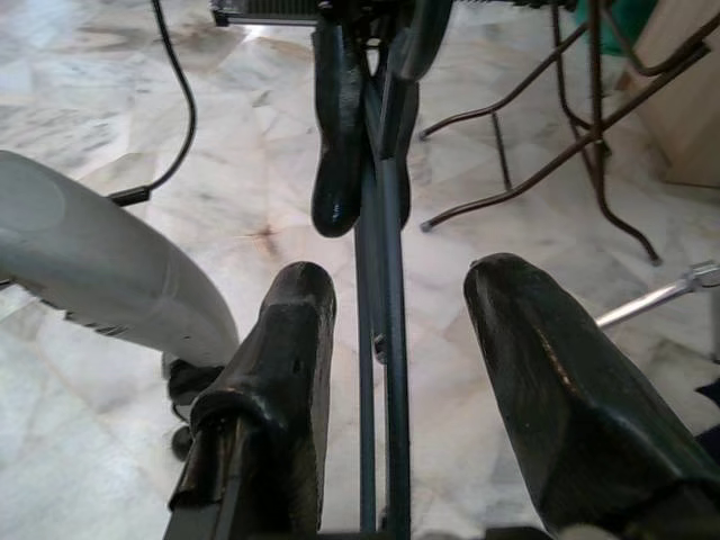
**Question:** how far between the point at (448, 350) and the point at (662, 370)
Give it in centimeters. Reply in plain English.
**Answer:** The vector from the point at (448, 350) to the point at (662, 370) has a length of 45.9 cm.

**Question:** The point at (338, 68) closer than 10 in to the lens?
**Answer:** yes

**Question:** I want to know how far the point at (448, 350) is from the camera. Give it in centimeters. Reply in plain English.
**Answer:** Along the camera's viewing axis, the point at (448, 350) is 95.6 cm out.

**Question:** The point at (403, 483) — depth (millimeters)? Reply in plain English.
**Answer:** The point at (403, 483) is at a depth of 86 mm.

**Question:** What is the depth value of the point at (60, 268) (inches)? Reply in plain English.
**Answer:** In camera coordinates, the point at (60, 268) has a depth of 11.4 in.

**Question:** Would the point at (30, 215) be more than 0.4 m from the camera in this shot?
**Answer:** no

